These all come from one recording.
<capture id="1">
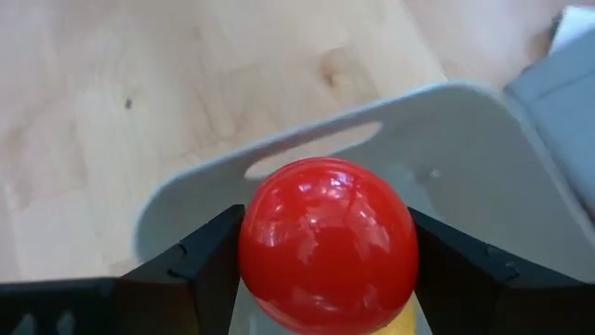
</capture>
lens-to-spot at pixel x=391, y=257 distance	0.076 metres
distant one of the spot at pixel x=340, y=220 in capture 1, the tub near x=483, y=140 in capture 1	The tub near x=483, y=140 in capture 1
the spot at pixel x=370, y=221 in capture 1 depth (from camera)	0.076 metres
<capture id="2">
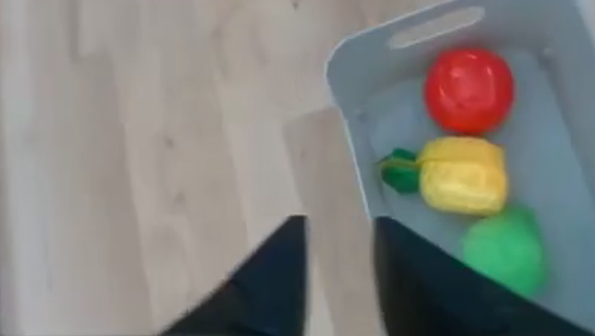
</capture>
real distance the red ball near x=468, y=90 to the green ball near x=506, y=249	0.093 metres
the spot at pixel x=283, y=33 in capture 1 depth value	0.205 metres
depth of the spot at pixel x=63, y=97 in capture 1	0.194 metres
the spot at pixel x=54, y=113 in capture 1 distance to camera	0.192 metres
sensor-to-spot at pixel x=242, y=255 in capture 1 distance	0.083 metres
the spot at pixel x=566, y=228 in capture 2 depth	0.290 metres
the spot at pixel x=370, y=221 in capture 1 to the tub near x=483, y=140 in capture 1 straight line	0.076 metres
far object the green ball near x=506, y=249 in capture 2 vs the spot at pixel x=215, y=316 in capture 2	The green ball near x=506, y=249 in capture 2
